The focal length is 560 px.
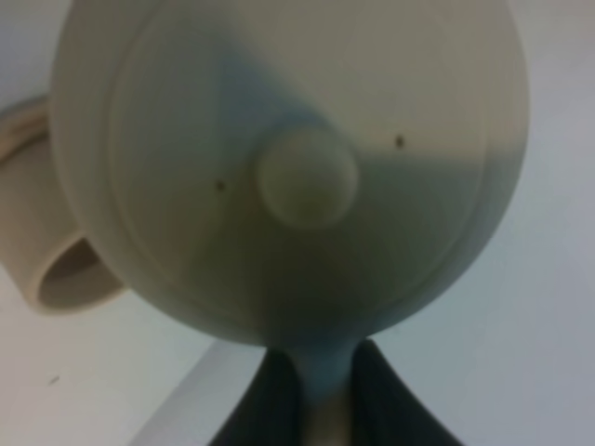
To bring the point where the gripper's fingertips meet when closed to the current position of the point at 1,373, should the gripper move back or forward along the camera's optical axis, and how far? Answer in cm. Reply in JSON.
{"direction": "forward", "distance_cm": 18.3}

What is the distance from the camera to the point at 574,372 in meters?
0.449

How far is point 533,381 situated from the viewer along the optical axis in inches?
18.03

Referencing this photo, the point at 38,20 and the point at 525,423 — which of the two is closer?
the point at 38,20

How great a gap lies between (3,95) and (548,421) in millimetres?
463

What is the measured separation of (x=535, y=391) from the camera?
0.461m

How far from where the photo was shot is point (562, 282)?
0.422 meters

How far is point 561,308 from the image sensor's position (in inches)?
16.93

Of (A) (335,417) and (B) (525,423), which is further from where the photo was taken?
(B) (525,423)

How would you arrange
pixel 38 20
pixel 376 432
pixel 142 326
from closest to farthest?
pixel 376 432 → pixel 38 20 → pixel 142 326

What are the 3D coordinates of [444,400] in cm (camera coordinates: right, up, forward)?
(12.2, -14.9, 48.0)

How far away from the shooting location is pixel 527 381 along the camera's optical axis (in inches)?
18.06

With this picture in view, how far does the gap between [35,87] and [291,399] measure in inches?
5.43

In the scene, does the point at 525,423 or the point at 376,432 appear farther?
the point at 525,423

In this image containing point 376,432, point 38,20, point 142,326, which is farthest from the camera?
point 142,326

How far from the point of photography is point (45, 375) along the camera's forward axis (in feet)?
1.124

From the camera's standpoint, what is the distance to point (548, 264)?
0.419m

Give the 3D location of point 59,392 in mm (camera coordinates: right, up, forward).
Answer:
(-158, -111, 375)

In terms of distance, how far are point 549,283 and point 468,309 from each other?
0.062 m

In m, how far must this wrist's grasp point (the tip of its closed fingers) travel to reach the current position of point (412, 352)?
0.369

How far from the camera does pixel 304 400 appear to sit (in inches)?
4.14

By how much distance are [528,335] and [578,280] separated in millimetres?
58

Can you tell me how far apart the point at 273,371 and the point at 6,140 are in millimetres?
120

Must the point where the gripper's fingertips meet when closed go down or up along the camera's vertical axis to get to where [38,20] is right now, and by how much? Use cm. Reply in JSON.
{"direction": "up", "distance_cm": 8.8}

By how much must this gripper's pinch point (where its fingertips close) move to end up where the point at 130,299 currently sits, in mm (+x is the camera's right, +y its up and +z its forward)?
(-105, -16, 225)

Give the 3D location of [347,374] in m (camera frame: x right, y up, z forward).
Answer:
(0.009, -0.028, 0.105)
